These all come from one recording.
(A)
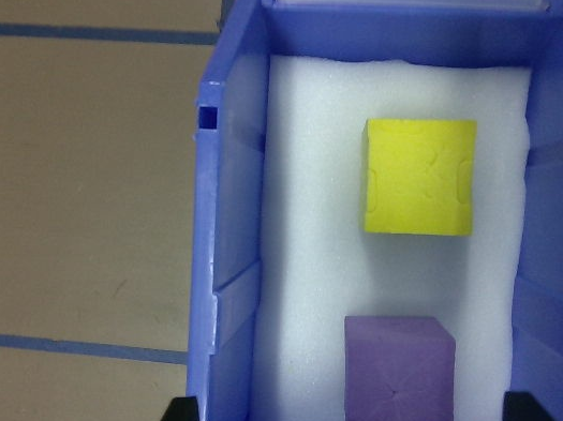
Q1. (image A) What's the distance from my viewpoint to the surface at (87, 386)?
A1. 386 mm

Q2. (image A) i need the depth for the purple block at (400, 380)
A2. 265 mm

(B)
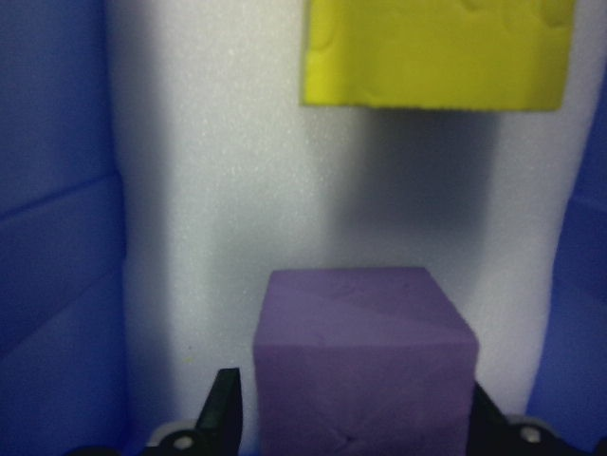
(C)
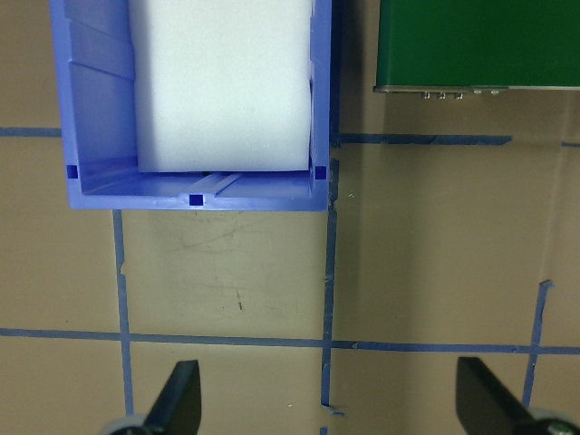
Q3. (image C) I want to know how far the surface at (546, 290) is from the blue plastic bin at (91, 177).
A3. 480 mm

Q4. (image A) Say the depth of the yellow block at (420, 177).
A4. 266 mm

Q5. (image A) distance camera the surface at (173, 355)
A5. 376 mm

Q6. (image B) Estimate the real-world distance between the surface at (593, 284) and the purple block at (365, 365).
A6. 98 mm

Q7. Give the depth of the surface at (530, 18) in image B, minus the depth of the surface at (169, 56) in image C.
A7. -307 mm

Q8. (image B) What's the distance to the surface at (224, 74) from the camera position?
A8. 161 mm

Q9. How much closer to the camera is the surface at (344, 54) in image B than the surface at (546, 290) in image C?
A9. 366 mm

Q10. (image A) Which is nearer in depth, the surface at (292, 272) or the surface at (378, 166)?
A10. the surface at (378, 166)

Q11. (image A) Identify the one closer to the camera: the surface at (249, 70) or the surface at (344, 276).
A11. the surface at (249, 70)

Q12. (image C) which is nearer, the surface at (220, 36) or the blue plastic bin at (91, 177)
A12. the blue plastic bin at (91, 177)

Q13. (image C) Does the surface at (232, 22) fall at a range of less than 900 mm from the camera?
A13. yes

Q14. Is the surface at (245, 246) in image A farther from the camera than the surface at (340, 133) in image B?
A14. yes

